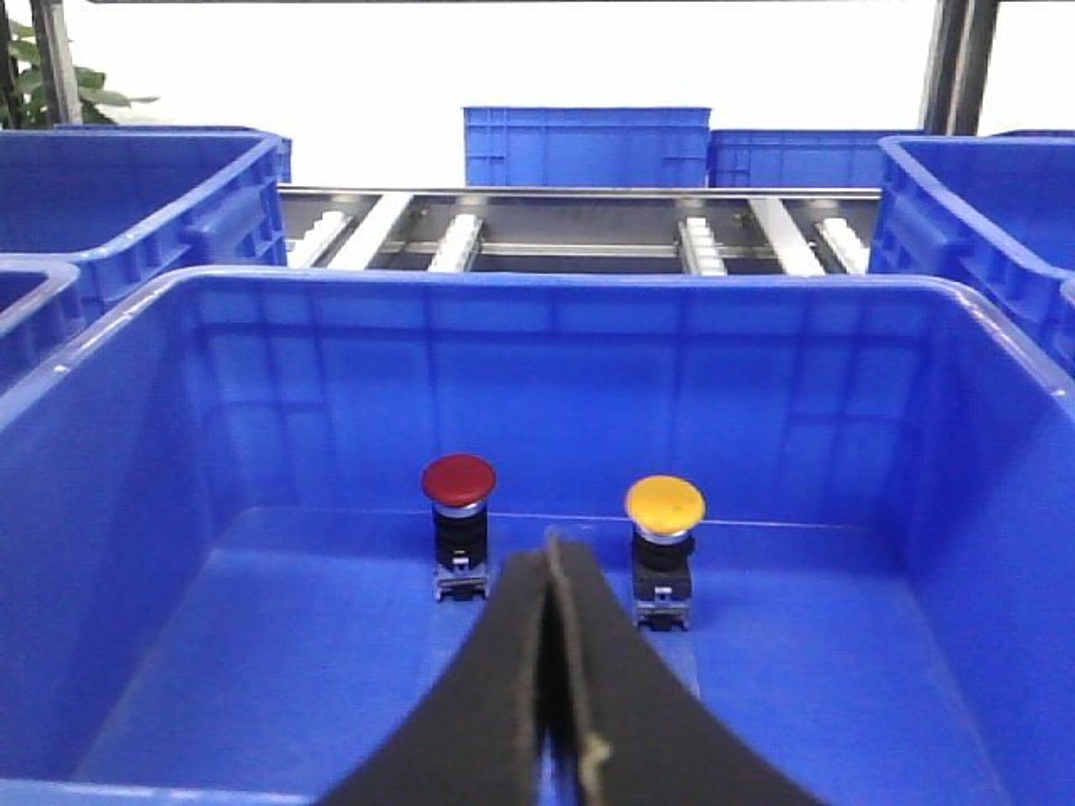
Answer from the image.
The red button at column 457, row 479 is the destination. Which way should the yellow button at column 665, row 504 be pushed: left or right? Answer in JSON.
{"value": "left"}
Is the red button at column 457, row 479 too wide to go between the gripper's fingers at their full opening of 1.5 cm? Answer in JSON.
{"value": true}
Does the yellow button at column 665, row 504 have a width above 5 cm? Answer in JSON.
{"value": false}
